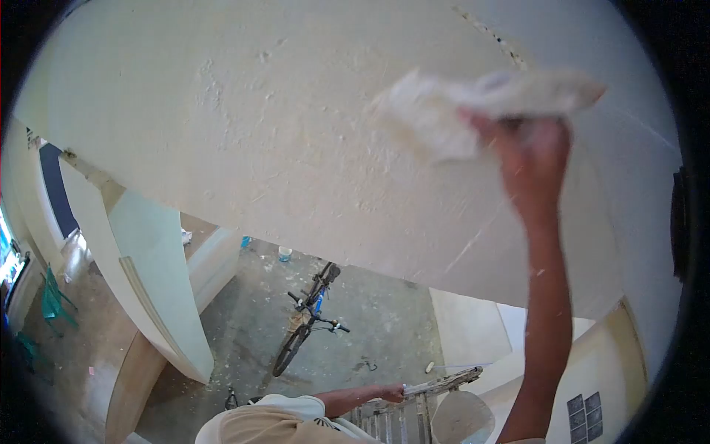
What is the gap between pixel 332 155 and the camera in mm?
254

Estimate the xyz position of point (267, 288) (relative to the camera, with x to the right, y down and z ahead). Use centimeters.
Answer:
(-93.3, 79.8, 263.6)

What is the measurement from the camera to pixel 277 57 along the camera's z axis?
7.24 inches

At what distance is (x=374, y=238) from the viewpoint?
32.9cm

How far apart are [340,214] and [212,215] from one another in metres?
0.196

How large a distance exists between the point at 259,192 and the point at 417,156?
0.667 ft

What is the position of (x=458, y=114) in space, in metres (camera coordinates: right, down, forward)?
(0.086, -0.082, 0.138)

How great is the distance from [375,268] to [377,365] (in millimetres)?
2730

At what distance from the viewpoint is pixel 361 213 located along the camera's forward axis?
11.89 inches

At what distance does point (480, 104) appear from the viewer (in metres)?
0.120

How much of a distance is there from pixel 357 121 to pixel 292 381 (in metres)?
2.423

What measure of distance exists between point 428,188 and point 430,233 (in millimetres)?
77

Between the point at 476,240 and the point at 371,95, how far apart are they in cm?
27.6

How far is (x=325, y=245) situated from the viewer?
0.338 meters

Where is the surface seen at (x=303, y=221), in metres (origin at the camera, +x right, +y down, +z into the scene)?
(-0.053, -0.004, 0.312)

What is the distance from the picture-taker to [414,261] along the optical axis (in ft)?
1.179

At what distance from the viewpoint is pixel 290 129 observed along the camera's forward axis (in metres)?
0.235

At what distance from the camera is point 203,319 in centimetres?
202.1
